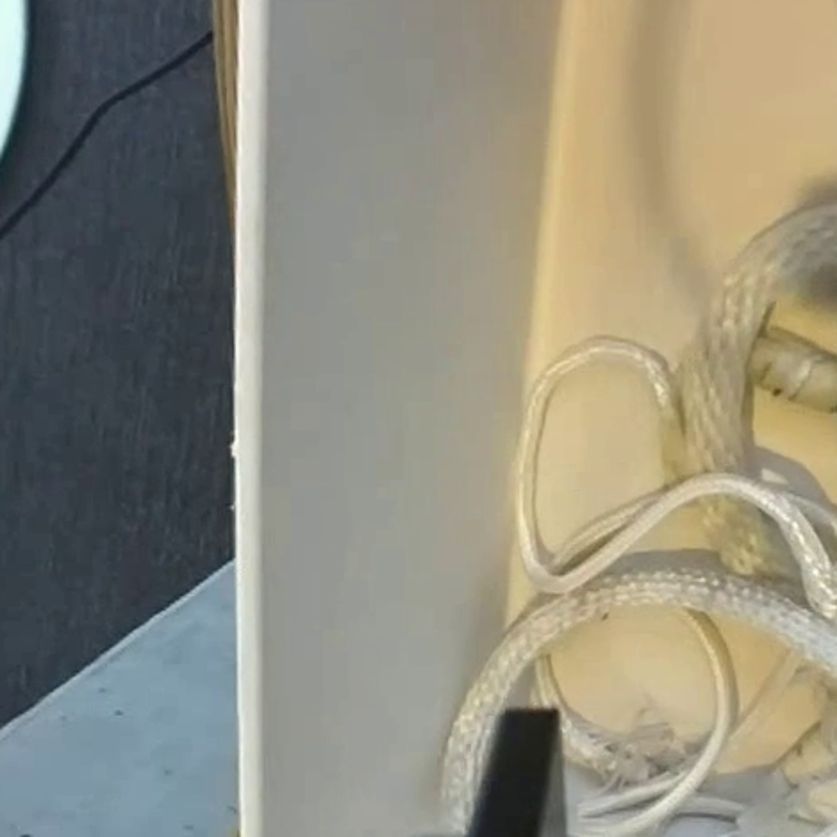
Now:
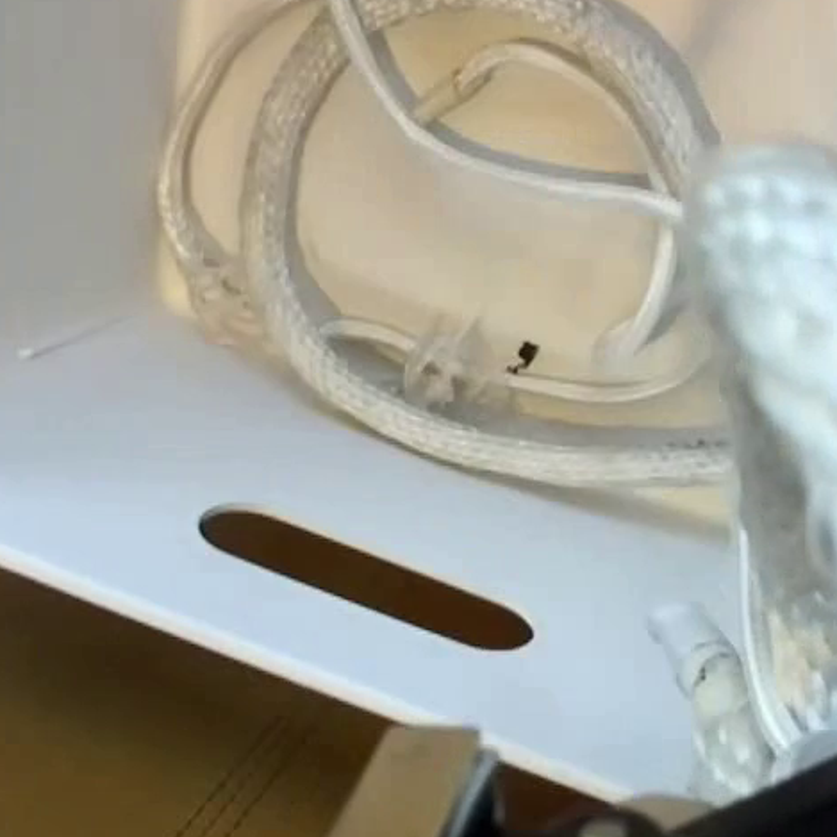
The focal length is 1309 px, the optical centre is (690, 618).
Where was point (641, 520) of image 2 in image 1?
out of view
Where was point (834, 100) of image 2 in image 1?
out of view
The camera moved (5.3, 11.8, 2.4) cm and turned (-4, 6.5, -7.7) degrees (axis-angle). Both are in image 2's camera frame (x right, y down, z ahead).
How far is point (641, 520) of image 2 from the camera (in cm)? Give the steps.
Match in image 1: out of view, so can't triangulate
Depth ~ 44.5 cm
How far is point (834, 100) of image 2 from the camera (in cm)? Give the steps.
Match in image 1: out of view, so can't triangulate
Depth ~ 38.5 cm
